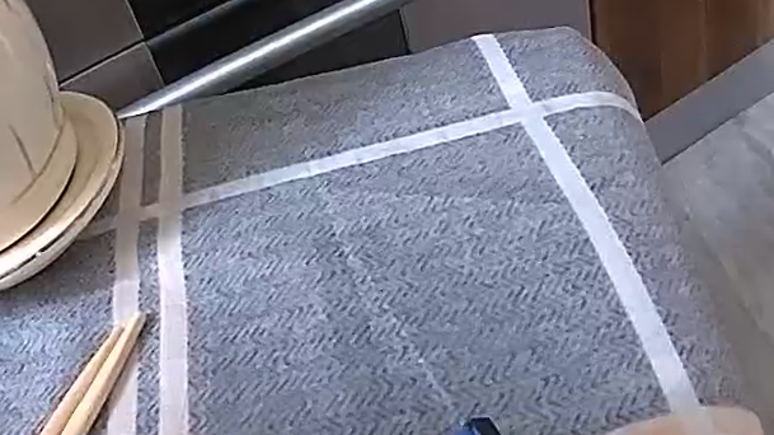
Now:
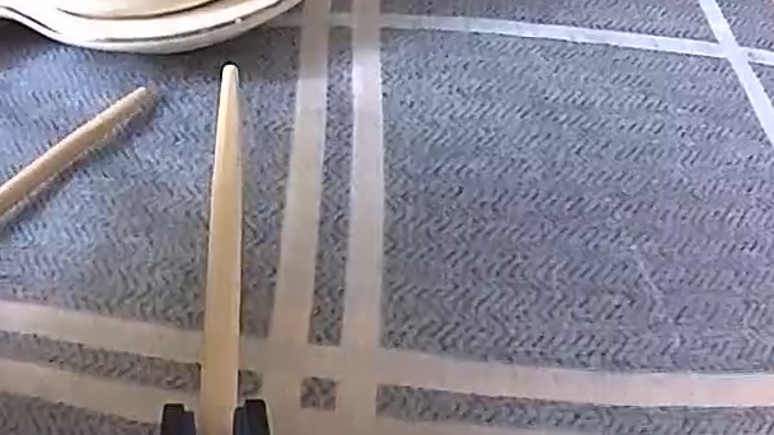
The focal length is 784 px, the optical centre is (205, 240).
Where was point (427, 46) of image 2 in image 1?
[222, 217]
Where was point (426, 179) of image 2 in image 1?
[224, 350]
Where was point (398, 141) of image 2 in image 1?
[199, 321]
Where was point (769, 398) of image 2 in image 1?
out of view
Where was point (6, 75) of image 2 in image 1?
out of view
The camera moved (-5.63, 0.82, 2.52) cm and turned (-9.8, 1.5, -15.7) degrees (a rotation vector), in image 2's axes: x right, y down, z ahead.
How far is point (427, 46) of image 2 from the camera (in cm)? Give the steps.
Same point in image 1: (222, 217)
Lens distortion: too large to triangulate
Estimated depth ~ 21.2 cm
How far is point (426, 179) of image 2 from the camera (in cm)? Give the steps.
Same point in image 1: (224, 350)
Lens distortion: small
Corrected for the turn = (224, 350) rotated by (9.8, -1.5, 15.7) degrees = (192, 215)
Parallax in x = 192 - 426 = -234 px
Pixels from centre = 192 - 205 = -13 px
Depth = (focal length * move right - pixels from centre * move ahead) / parallax = (784 * (-5.63) - (-13) * 2.52) / (-234) = (-4413.92 - (-32.76)) / (-234) = -4381.16 / (-234) = 18.7 cm
